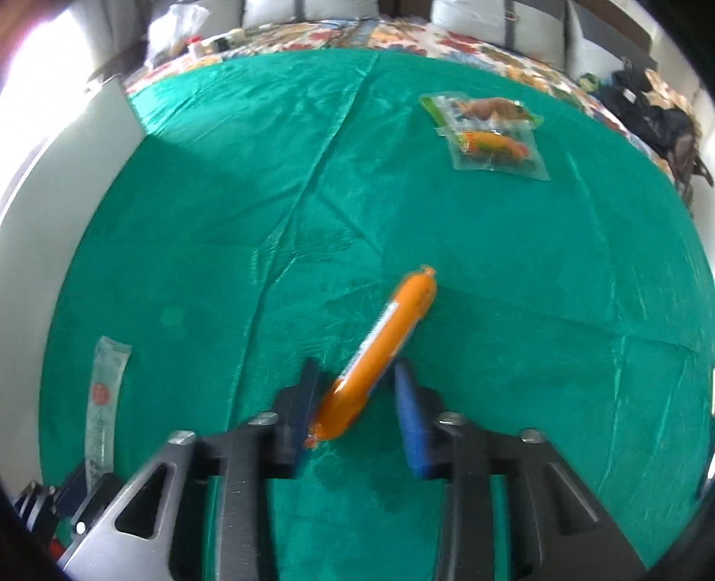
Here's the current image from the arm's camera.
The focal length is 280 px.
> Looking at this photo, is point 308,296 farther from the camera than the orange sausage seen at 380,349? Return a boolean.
True
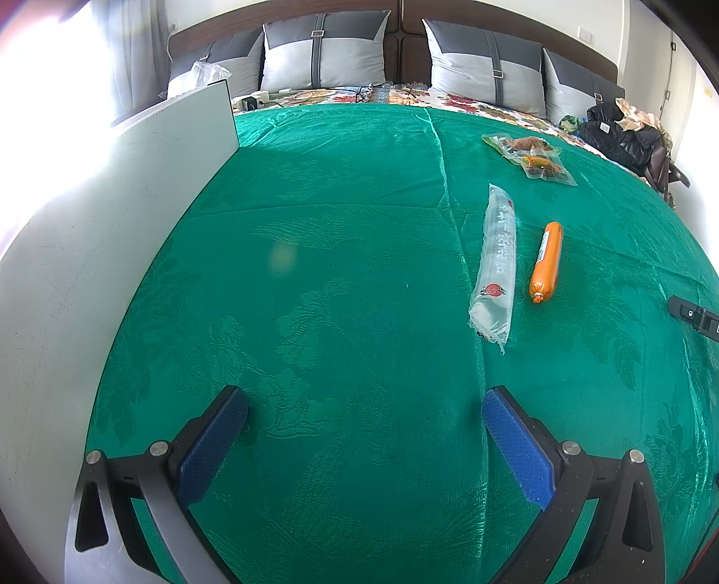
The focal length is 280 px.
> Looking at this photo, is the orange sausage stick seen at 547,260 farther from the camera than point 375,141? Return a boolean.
False
